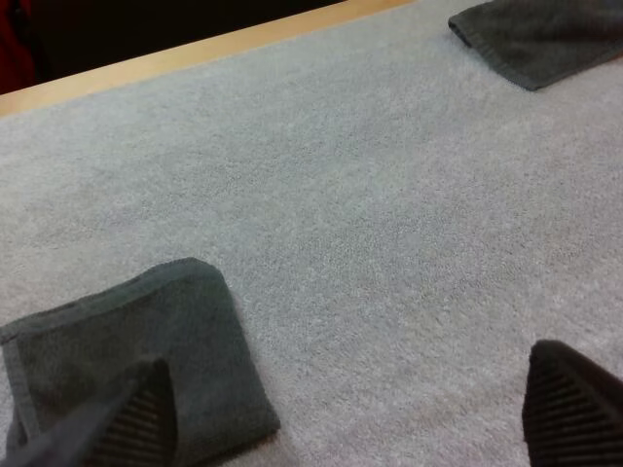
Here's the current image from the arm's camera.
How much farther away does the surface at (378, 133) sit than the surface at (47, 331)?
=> 14.5 centimetres
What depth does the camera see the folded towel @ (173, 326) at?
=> 36.8 centimetres
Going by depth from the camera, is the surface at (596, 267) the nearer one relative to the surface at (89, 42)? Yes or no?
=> yes
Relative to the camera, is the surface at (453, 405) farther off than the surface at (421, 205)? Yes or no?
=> no
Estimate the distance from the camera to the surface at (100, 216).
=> 48.1 centimetres
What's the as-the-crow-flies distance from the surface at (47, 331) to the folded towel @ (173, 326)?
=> 7.7 centimetres
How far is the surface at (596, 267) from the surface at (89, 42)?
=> 92.7 centimetres
